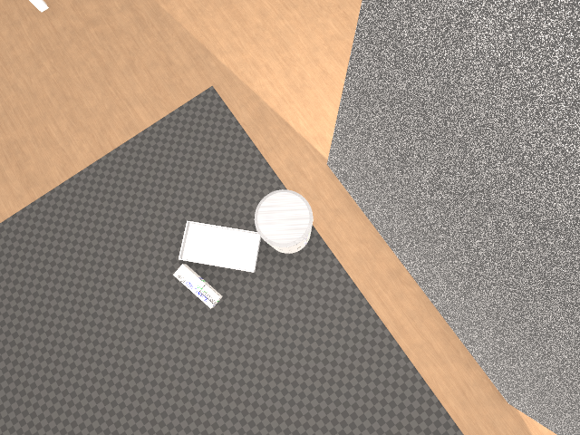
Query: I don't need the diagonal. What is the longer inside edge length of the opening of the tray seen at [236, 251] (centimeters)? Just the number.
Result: 10.9
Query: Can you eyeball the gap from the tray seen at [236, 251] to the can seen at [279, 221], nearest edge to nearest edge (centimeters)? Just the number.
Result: 0.7
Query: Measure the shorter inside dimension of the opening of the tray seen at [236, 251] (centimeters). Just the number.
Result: 5.5
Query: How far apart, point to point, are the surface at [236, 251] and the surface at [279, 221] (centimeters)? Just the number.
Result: 14.3
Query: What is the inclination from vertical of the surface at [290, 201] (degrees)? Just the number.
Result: 90
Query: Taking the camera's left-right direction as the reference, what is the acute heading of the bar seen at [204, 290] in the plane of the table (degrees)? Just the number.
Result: 39
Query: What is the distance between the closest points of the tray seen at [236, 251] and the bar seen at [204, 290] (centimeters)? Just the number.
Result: 0.5
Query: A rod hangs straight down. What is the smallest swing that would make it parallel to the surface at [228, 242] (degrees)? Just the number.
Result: 90
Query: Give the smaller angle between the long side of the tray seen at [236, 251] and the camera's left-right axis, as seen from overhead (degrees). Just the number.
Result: 10
